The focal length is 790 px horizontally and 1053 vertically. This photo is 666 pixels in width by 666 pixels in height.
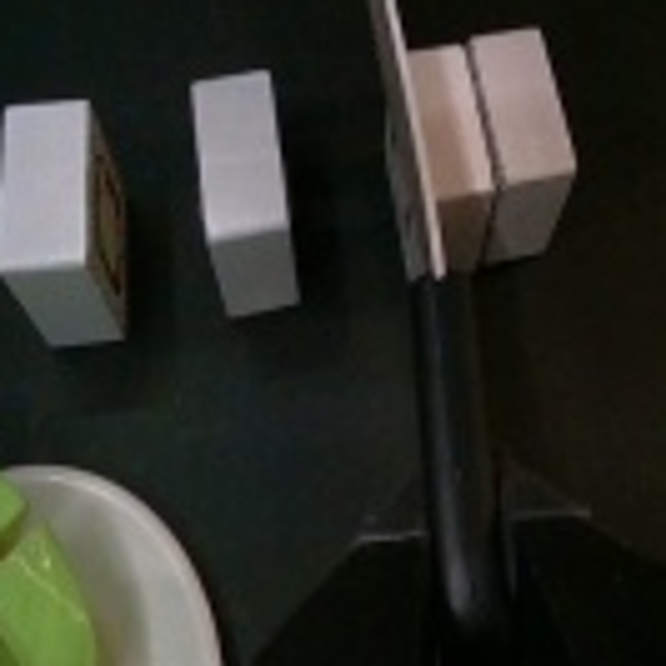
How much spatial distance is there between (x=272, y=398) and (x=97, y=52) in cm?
10.4

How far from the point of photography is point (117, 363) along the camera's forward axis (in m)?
0.23

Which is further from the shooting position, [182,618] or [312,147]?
[312,147]

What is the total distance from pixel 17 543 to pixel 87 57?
0.410 feet

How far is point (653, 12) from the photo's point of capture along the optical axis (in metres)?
0.26

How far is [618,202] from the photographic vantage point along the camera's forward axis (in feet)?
0.79

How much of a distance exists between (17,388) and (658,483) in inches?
7.12

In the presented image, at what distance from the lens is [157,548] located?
0.684 feet

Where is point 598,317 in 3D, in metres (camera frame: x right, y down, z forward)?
(0.080, -0.004, 0.229)

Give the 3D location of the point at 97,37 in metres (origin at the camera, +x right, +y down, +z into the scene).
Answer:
(-0.073, -0.070, 0.265)

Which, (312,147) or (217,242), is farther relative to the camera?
(312,147)

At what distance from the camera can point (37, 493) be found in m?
0.21

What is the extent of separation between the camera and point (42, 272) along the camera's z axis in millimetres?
205

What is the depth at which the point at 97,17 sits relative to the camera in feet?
0.88

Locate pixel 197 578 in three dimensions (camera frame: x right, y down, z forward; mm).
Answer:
(-35, 49, 212)

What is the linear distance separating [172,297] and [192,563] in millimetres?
59

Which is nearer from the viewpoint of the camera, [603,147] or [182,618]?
[182,618]

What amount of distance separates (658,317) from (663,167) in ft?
0.13

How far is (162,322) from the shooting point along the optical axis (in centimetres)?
23.5

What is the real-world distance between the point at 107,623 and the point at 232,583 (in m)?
0.03

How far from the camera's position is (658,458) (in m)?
0.22
